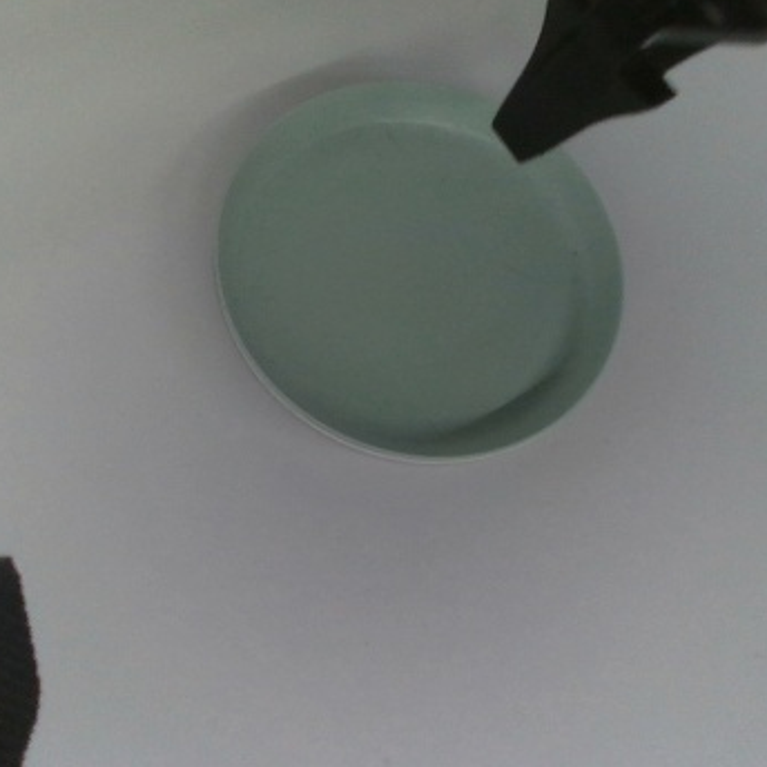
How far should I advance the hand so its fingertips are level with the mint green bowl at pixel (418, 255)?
36.7 centimetres.

